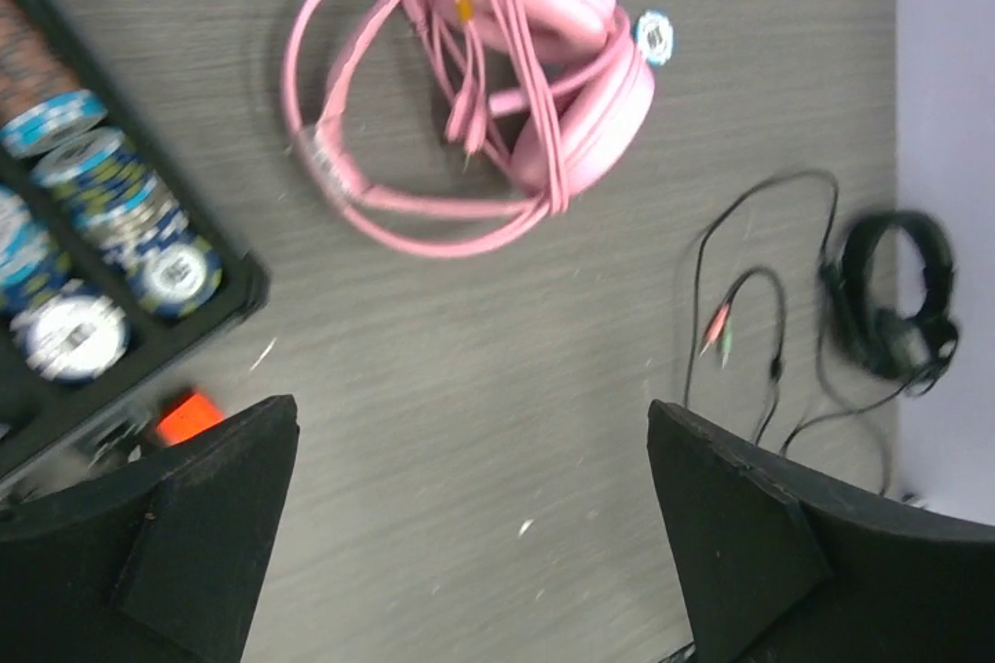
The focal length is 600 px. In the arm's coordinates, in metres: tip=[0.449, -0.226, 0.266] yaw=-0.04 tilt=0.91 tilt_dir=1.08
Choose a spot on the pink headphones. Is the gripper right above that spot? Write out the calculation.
Pink headphones: at (572, 33)
Spot straight below the gripper: (279, 335)
Offset right in the picture: about 0.141 m
Offset up in the picture: about 0.169 m
Picture right, in the arm's axes = (cos(yaw), sin(yaw)) = (cos(-0.04), sin(-0.04)) = (0.999, -0.040)
Picture up, in the arm's axes = (-sin(yaw), cos(yaw)) = (0.040, 0.999)
Move = offset right * picture right + offset up * picture up = 0.141 * (0.999, -0.040) + 0.169 * (0.040, 0.999) = (0.148, 0.163) m
Target = tip + move = (0.449, -0.226) + (0.148, 0.163) = (0.597, -0.063) m
Length of the move = sqrt(0.148^2 + 0.163^2) = 0.220 m
Lined up (within 0.02 m)? 0.220 >= 0.02, so no
